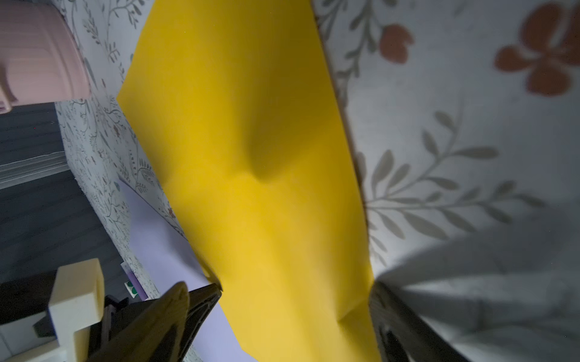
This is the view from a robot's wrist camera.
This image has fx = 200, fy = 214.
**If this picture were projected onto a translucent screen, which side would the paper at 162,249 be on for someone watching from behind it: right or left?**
right

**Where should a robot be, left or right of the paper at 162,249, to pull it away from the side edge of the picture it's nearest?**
right

